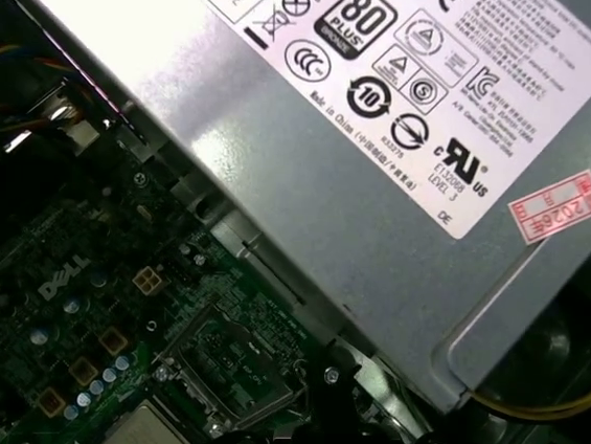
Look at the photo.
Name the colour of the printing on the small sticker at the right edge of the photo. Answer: The printing on the small sticker is red.
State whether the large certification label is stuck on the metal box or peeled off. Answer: The large label is stuck on the metal box.
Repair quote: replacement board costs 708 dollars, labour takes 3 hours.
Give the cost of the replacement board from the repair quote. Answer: 708 dollars
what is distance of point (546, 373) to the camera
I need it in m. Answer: About 0.206 m.
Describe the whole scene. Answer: The photo looks into an open computer, with a large grey metal power supply tilted across the upper right. Below and to the left of it is a dark green Dell motherboard with capacitors and other components. The power supply carries a large label with certification marks and a smaller sticker near the right edge.
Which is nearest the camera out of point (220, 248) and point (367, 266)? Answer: Point (367, 266).
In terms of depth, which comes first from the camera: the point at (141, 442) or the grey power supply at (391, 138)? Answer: The grey power supply.
